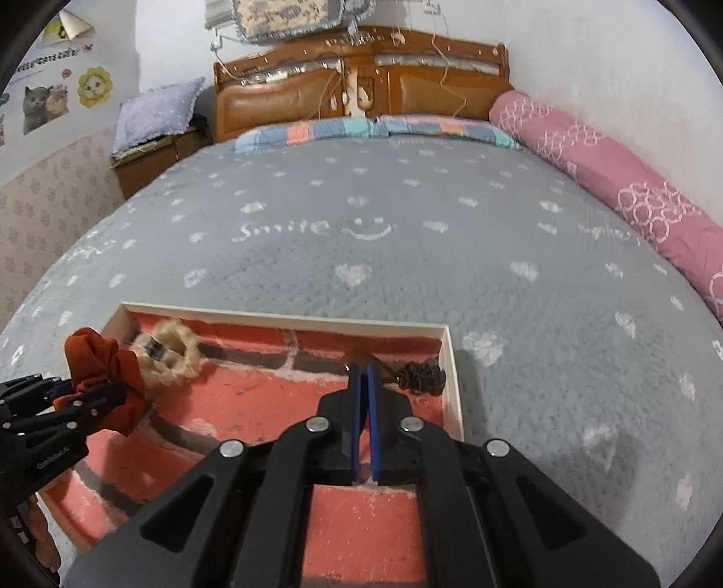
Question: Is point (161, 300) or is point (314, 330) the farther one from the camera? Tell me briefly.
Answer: point (161, 300)

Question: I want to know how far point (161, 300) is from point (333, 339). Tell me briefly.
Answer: Around 240 mm, point to point.

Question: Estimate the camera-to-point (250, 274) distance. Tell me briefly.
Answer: 307 mm or so.

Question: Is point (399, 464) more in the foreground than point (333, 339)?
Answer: Yes

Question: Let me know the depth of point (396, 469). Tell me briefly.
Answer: 64 mm, roughly.

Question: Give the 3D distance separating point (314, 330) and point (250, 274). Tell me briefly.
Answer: 147 mm or so.

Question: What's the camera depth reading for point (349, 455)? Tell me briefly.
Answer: I'd estimate 70 mm.

